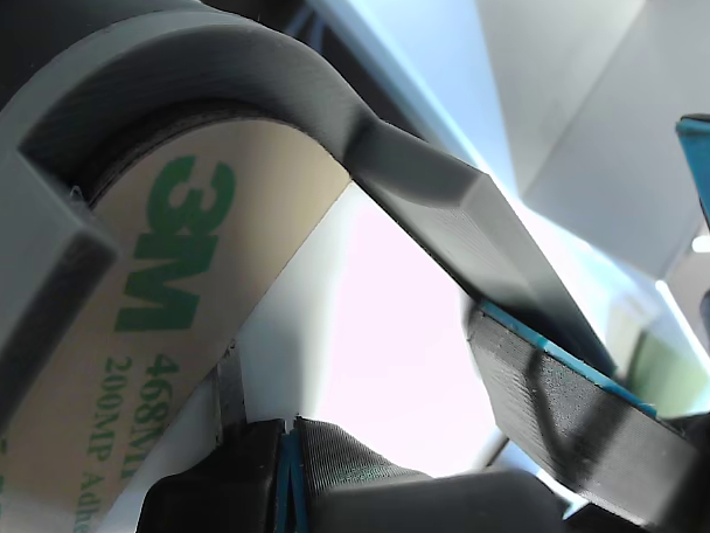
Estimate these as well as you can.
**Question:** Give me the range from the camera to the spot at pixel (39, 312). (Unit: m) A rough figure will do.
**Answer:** 0.07 m

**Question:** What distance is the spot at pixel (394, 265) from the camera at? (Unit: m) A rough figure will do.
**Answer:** 0.13 m

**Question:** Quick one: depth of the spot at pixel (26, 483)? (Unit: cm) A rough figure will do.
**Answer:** 9 cm

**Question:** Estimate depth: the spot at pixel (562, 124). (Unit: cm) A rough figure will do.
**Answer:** 32 cm

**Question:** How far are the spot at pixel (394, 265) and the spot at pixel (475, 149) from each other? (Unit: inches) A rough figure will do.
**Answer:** 7 in

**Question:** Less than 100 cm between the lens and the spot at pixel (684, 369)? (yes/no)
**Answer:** Yes

